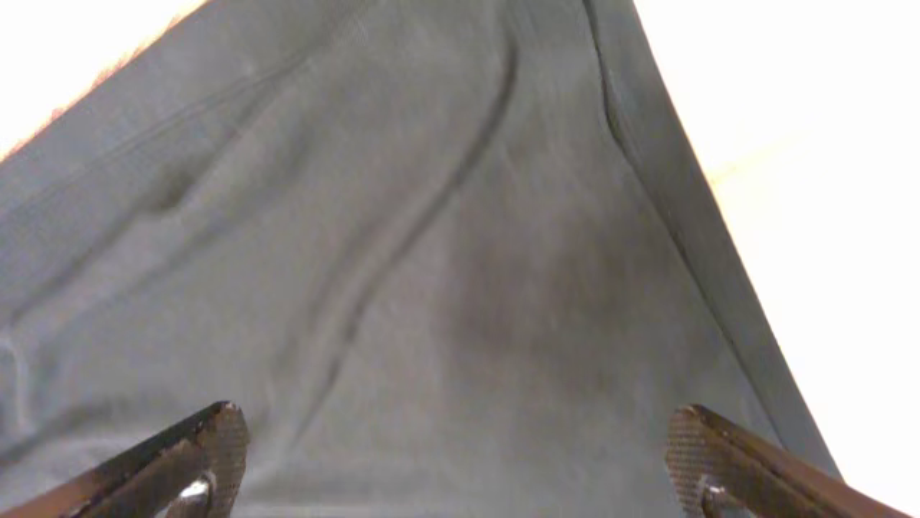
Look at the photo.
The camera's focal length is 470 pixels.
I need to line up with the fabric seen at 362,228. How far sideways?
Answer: left: 4.1 cm
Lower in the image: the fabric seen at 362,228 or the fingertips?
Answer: the fingertips
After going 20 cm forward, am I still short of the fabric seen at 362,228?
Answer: no
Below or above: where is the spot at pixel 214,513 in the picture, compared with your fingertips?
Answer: below
